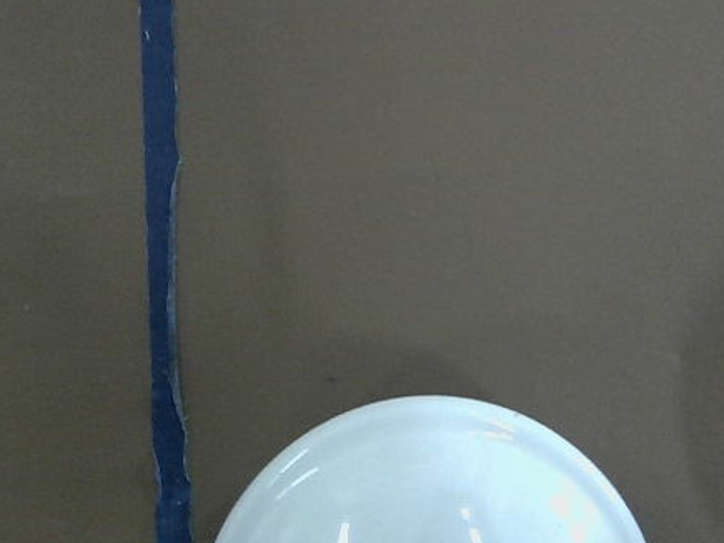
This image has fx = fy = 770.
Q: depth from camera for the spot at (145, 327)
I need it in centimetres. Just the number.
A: 21.0
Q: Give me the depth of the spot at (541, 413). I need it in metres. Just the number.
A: 0.208
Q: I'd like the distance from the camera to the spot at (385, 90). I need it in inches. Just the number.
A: 8.4
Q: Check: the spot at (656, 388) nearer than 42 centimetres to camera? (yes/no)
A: Yes
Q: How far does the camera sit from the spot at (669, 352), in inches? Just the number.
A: 8.2
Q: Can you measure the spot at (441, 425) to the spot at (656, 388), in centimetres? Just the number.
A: 6.4
